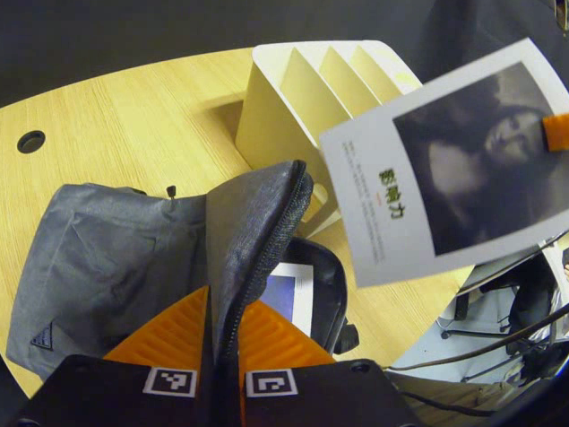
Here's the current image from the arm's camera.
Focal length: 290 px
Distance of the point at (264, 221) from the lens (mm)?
132 mm

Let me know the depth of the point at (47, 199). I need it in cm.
30.6 cm

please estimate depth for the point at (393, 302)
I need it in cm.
43.1 cm

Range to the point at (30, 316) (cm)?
20.6 cm

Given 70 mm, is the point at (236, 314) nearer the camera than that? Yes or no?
No

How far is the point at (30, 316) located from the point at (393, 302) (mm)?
505 mm

